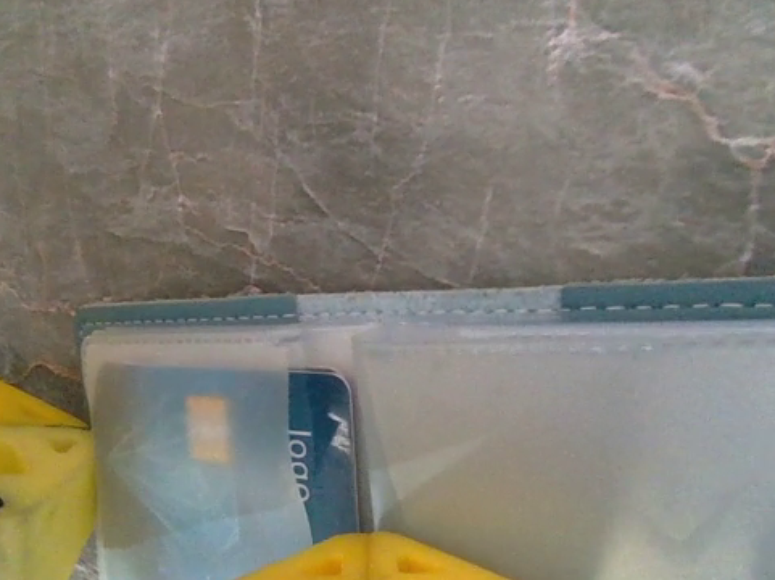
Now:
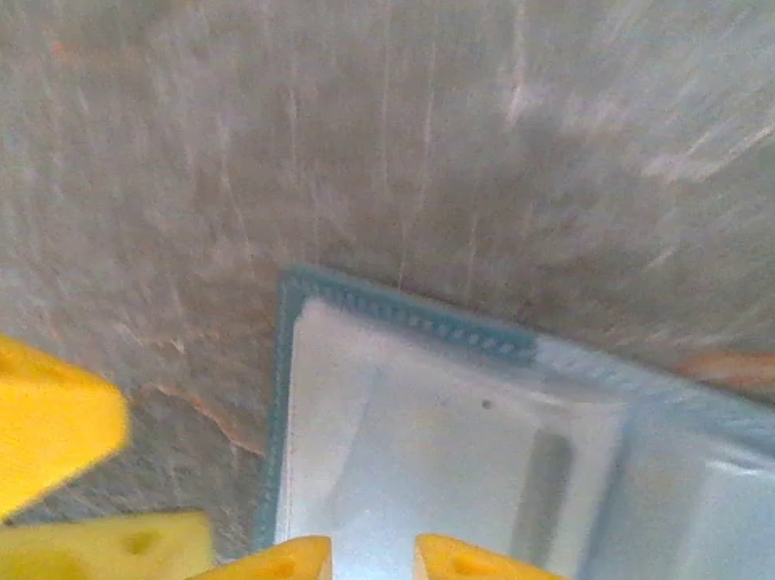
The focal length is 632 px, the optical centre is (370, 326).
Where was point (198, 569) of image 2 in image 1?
moved
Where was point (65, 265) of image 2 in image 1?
out of view
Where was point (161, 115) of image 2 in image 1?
[78, 20]
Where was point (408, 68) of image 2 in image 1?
out of view
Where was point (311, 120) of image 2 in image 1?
[281, 43]
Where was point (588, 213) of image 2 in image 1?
[646, 195]
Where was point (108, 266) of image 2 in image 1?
out of view
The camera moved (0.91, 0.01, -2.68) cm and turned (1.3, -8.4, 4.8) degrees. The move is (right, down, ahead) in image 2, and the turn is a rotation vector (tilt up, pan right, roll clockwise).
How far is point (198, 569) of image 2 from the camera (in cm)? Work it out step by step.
In image 1: it moved, so can't triangulate
Depth ≈ 9.9 cm
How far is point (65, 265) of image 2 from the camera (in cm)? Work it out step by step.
In image 1: out of view, so can't triangulate
Depth ≈ 20.1 cm
